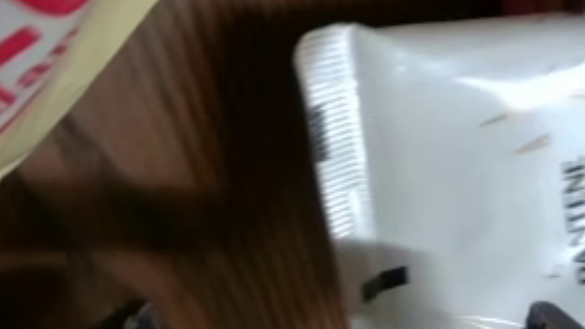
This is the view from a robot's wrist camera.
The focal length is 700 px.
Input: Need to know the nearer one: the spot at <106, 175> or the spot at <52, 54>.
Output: the spot at <52, 54>
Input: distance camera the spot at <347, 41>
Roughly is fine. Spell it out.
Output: nine centimetres
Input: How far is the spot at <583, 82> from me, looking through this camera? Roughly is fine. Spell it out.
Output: ten centimetres
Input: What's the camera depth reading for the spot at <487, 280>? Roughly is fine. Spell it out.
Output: ten centimetres
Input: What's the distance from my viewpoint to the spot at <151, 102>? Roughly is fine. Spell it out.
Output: eleven centimetres
